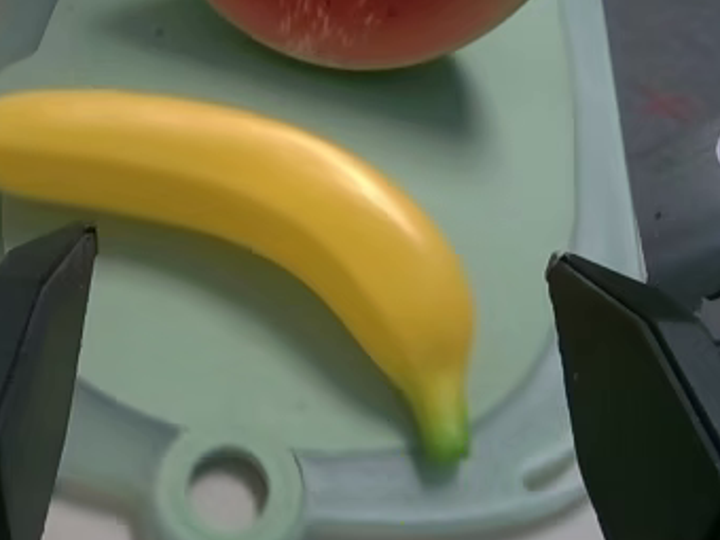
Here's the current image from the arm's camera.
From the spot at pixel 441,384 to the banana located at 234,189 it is 7.7 cm.
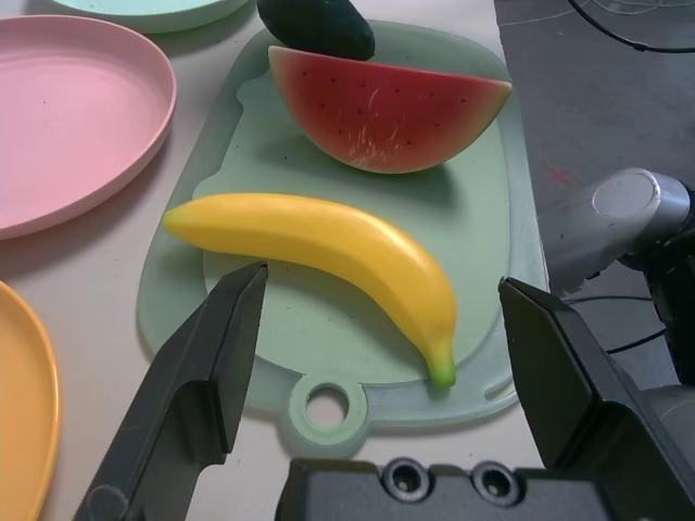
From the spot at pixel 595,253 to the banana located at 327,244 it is 44.9 cm.
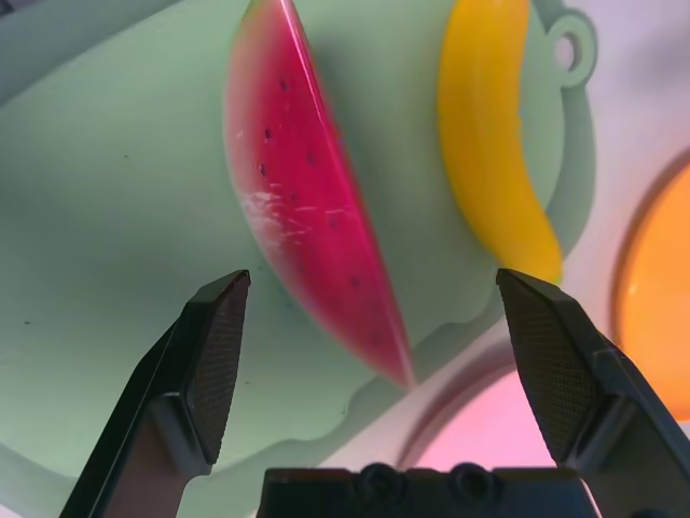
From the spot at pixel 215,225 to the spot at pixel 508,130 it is 13.6 cm.
